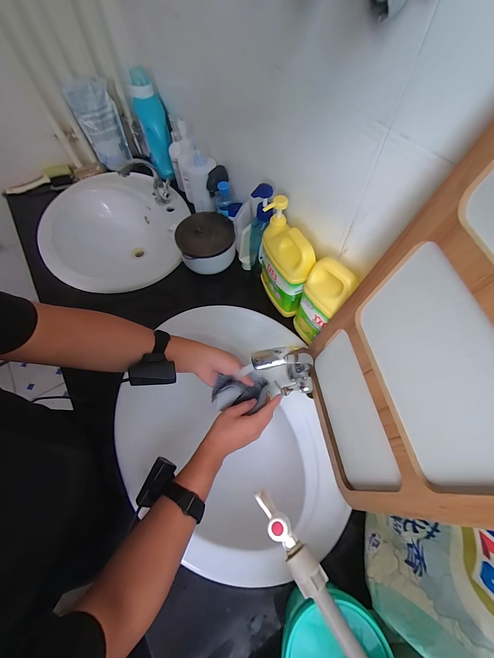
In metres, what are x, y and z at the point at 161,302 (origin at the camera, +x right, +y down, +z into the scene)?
(-0.242, -0.076, 0.758)

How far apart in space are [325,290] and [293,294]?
0.096 m

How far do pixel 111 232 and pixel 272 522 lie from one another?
41.55 inches

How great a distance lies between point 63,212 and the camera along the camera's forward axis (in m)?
1.010

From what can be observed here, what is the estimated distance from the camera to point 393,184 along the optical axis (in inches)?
14.21

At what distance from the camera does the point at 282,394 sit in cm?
51.6

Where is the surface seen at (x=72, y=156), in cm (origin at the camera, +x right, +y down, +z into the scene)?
(-65.7, -65.1, 100.7)

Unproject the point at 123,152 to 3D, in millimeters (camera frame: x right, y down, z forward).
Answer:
(-475, -682, 1028)

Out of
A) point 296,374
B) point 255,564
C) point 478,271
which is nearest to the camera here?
point 478,271

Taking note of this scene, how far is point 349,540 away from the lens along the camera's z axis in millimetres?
459

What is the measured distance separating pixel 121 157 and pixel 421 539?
135.1 cm

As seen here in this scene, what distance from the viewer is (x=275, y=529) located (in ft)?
1.074

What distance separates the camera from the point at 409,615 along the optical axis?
292mm

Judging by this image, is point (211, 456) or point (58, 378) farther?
point (58, 378)

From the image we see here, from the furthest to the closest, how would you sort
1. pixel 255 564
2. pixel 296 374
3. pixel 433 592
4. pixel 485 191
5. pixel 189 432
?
pixel 189 432, pixel 296 374, pixel 255 564, pixel 485 191, pixel 433 592

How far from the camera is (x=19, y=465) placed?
44.9 cm

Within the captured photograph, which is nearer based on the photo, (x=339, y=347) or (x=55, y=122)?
(x=339, y=347)

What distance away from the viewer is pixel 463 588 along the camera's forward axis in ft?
0.913

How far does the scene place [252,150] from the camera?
1232 millimetres

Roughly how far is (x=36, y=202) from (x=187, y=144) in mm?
661

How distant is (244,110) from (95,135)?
0.550 metres

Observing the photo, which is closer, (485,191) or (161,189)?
(485,191)

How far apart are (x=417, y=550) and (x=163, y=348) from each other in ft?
1.470
